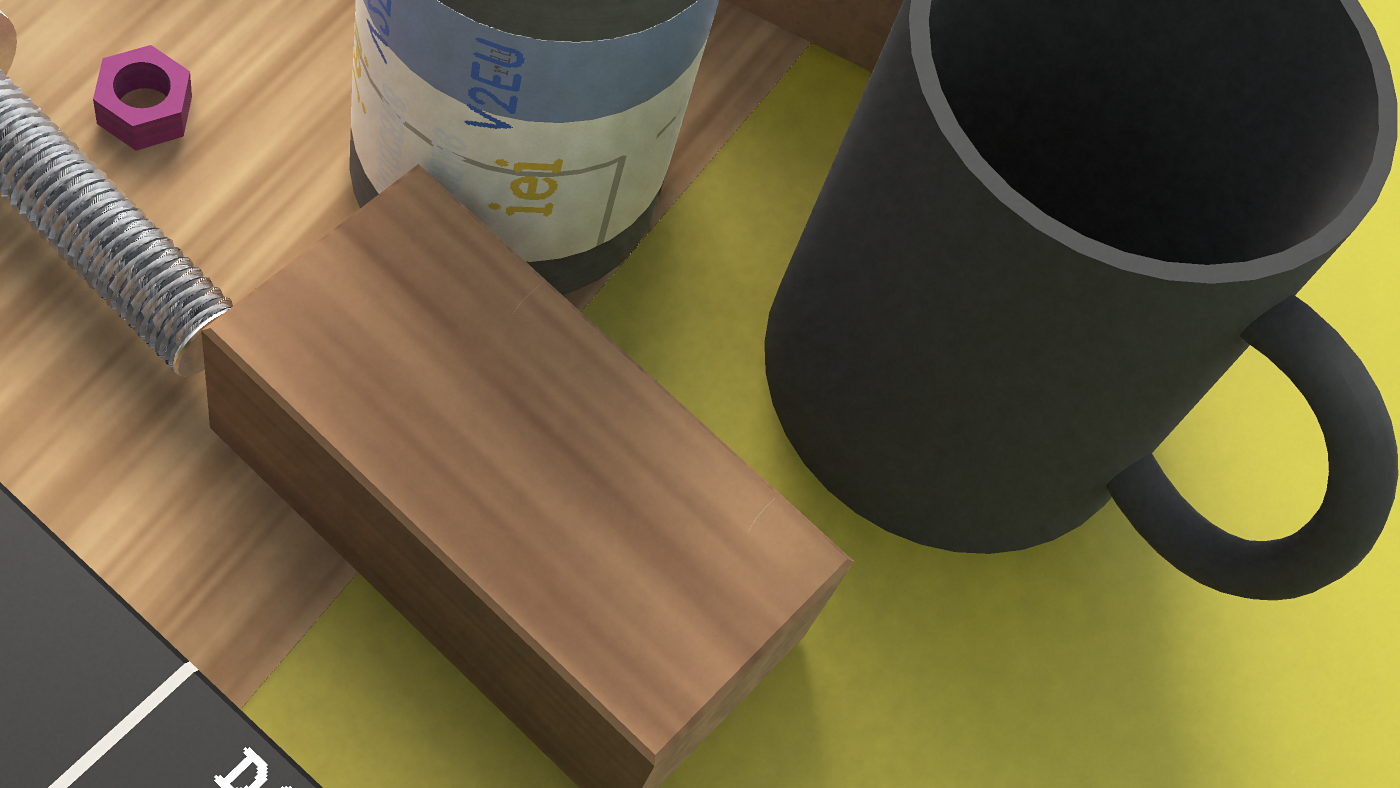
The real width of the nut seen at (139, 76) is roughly 1.8 centimetres.
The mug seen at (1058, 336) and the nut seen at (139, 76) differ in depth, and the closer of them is the mug.
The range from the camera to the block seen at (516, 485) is 31.6 centimetres.
